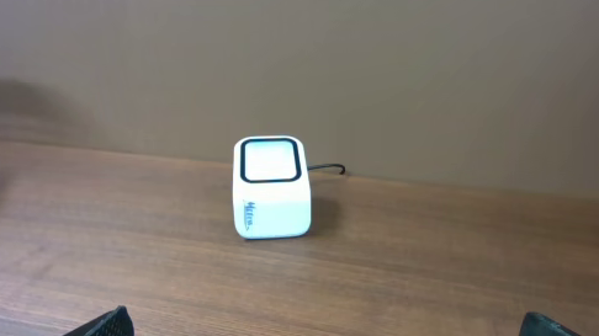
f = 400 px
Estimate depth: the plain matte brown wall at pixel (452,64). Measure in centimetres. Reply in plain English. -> From the viewpoint of this photo, the plain matte brown wall at pixel (452,64) is 54.3 cm away.
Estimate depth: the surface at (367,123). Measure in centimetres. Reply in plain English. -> From the viewpoint of this photo, the surface at (367,123) is 61.0 cm away.
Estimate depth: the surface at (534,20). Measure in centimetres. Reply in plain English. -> From the viewpoint of this photo, the surface at (534,20) is 49.5 cm away.
